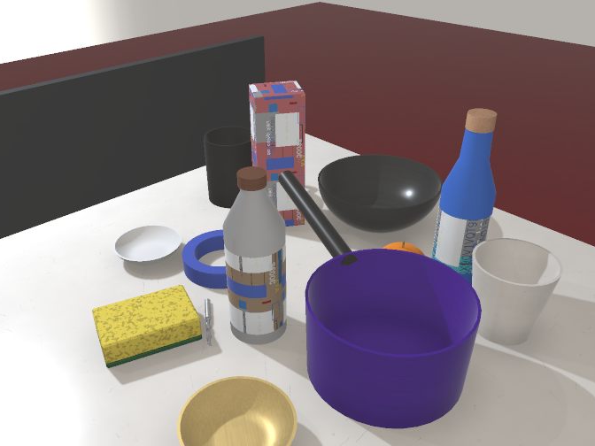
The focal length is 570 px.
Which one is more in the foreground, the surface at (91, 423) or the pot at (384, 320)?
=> The closer one is the surface at (91, 423).
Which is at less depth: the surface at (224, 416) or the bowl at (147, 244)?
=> It looks like the surface at (224, 416) is nearer.
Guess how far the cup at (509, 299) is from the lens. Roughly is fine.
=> Its depth is about 60 centimetres.
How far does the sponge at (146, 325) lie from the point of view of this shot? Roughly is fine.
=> Its depth is about 62 centimetres.
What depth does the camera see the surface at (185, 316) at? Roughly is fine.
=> 63 centimetres from the camera.
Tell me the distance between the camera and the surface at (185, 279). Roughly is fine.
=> Roughly 75 centimetres.
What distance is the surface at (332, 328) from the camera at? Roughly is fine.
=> Maybe 66 centimetres.
